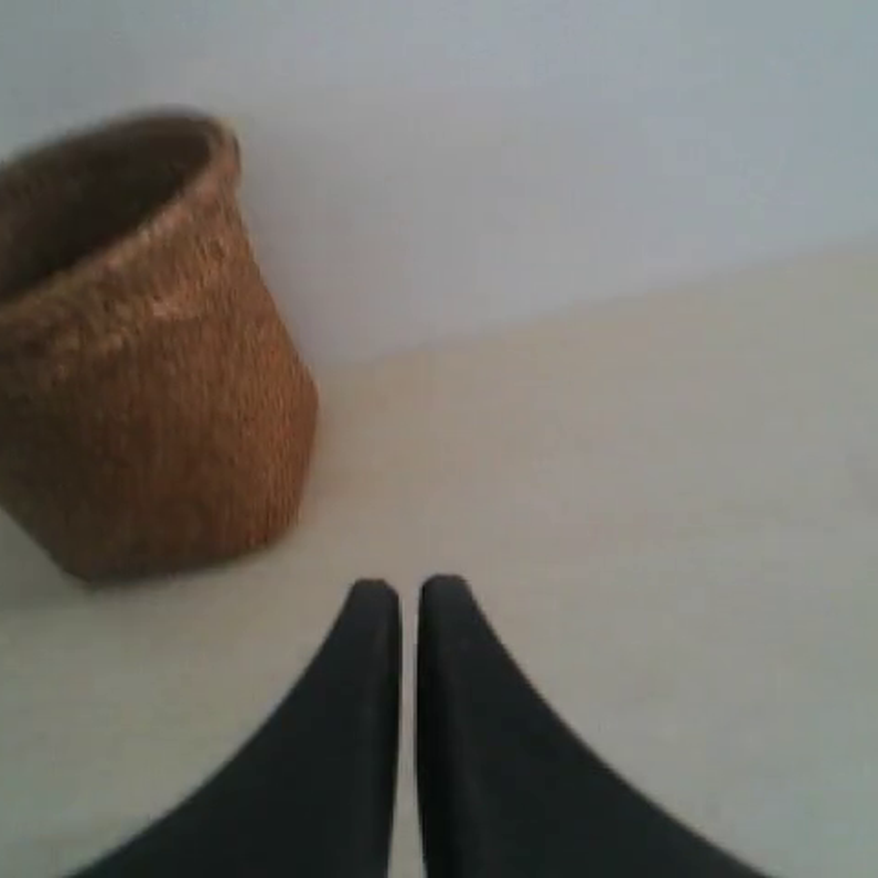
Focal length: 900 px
Measured from the fingertips, the basket @ x=66, y=321 is 35.7 cm away.
